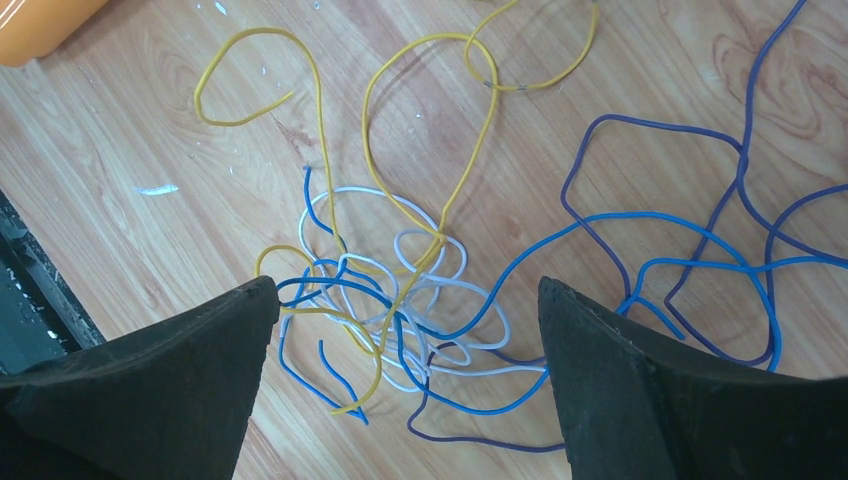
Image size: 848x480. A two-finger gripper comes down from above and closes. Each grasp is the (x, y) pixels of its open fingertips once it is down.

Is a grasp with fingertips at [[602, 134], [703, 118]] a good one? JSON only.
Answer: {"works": false, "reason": "too_narrow"}

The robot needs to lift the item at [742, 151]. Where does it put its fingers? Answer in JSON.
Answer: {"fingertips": [[656, 168], [667, 89]]}

